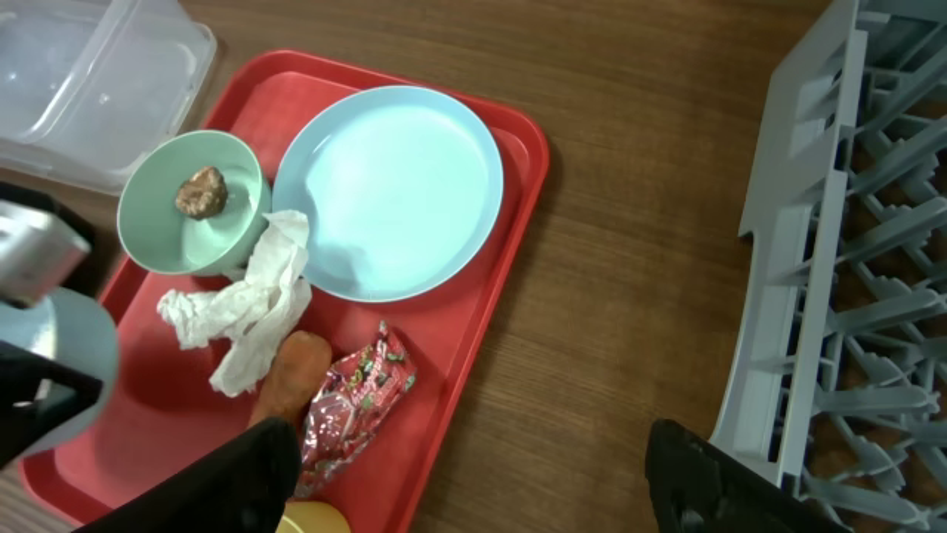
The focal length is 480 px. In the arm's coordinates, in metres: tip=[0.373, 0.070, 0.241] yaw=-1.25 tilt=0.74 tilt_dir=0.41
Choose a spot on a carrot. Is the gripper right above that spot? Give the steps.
Carrot: pixel (293, 379)
Spot straight below the gripper: (501, 426)
Offset right in the picture: about -0.139 m
Offset up in the picture: about 0.029 m
Picture right, in the arm's axes = (cos(yaw), sin(yaw)) = (cos(-1.25), sin(-1.25)) = (0.315, -0.949)
Picture up, in the arm's axes = (-sin(yaw), cos(yaw)) = (0.949, 0.315)
Move = offset right * picture right + offset up * picture up = -0.139 * (0.315, -0.949) + 0.029 * (0.949, 0.315) = (-0.016, 0.141) m
New position = tip + move = (0.373, 0.070) + (-0.016, 0.141) = (0.357, 0.211) m
Distance to move = sqrt((-0.016)^2 + 0.141^2) = 0.142 m
Lined up (within 0.02 m)? 0.142 >= 0.02, so no
